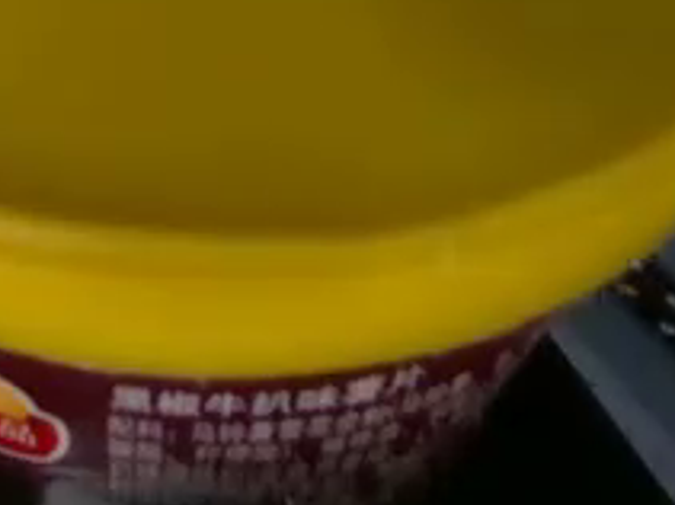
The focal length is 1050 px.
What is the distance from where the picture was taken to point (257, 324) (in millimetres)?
49

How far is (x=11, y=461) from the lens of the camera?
64 mm

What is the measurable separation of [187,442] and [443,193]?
0.021 metres

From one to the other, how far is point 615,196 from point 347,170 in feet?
0.039

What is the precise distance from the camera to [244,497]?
6.6 centimetres

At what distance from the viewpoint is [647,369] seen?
0.900ft

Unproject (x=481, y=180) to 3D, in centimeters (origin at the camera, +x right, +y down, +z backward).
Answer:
(0.6, -0.3, -4.9)

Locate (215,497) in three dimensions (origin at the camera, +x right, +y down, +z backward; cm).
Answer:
(-0.8, 1.5, -6.5)

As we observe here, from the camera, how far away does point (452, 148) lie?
0.050 metres

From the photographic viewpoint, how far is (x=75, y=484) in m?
0.065

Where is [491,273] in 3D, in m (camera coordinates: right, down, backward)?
(0.006, 0.001, -0.050)

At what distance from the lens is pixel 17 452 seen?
6.3cm

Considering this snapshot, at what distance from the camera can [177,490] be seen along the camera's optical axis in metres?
0.064

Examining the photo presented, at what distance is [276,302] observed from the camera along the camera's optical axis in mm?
48
